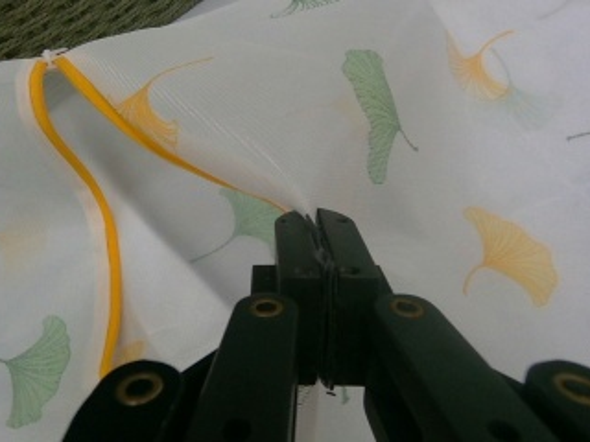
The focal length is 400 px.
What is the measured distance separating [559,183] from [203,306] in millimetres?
205

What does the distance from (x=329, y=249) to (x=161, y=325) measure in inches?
5.85

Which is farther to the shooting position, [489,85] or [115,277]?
[489,85]

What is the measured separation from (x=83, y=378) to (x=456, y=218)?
0.695ft

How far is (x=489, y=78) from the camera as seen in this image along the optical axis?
25.8 cm

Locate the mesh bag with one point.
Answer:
(367,111)

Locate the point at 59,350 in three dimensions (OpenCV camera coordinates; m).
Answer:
(-0.123, 0.068, 0.204)

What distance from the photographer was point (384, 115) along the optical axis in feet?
0.826

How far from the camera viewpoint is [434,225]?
0.220 meters

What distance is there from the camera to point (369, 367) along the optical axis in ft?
0.258

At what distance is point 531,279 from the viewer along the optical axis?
0.672 feet

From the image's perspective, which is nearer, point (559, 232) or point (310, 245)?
point (310, 245)

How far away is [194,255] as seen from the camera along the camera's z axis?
22.2cm

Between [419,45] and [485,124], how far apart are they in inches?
2.87

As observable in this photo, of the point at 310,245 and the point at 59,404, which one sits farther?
the point at 59,404

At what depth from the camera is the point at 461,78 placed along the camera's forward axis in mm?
260

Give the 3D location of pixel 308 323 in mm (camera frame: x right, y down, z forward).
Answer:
(3, 21, 81)

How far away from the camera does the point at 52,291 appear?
0.219m
